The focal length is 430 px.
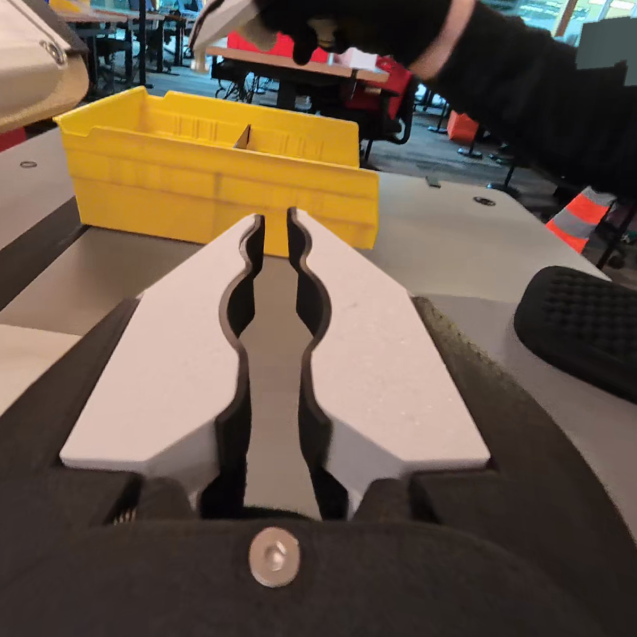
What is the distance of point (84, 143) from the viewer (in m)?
0.333

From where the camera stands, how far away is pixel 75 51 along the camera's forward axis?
0.671 ft

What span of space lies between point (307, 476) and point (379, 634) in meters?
0.196

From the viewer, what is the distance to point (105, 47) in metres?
3.517

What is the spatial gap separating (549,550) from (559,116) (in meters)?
0.427

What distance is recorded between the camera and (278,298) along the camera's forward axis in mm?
360

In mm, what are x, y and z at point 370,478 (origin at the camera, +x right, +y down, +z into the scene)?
(8, 24, 72)

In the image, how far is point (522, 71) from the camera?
37.0 cm

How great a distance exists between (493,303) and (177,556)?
0.417 metres

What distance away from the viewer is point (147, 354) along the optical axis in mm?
80

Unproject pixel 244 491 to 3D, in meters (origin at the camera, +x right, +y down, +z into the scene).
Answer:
(-0.038, 0.083, 0.222)

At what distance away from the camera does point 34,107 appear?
169 mm

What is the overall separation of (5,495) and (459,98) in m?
0.447

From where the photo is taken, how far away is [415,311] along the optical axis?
94 mm

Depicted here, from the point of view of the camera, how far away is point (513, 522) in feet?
0.206

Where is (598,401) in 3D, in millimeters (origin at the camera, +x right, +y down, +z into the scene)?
(198, 55, 339)
